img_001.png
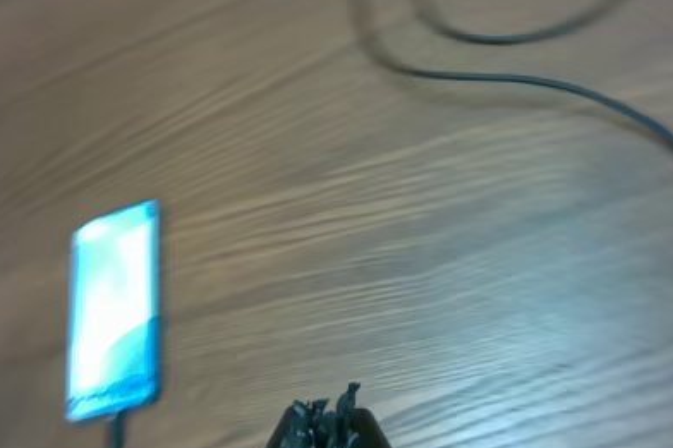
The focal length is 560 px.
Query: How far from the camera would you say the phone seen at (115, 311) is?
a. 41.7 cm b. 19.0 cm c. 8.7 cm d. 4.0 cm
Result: a
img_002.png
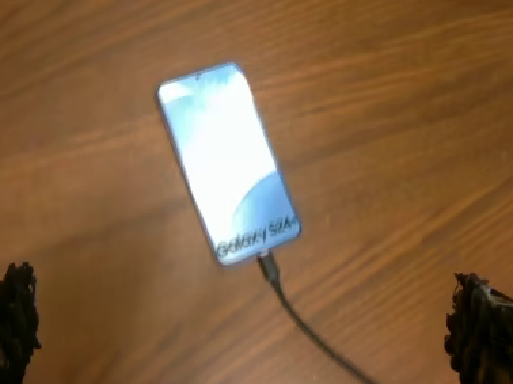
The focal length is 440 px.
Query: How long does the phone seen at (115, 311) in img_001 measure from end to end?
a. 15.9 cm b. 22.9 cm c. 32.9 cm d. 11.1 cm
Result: a
